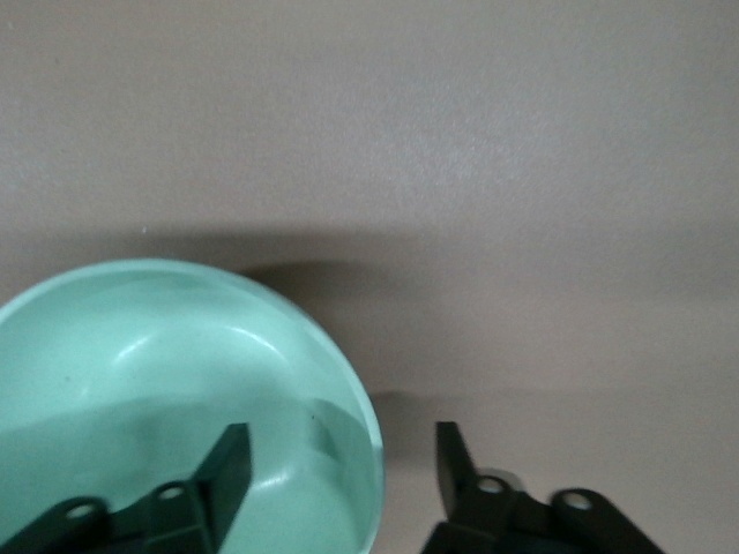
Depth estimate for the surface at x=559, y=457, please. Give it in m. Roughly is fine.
approximately 0.19 meters
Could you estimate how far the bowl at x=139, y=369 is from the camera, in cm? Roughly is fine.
approximately 17 centimeters
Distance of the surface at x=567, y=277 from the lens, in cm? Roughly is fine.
approximately 18 centimeters
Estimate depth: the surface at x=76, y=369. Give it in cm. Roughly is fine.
approximately 16 centimeters
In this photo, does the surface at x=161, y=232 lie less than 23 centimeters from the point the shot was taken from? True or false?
true
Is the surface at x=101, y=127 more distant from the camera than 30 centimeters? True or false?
false
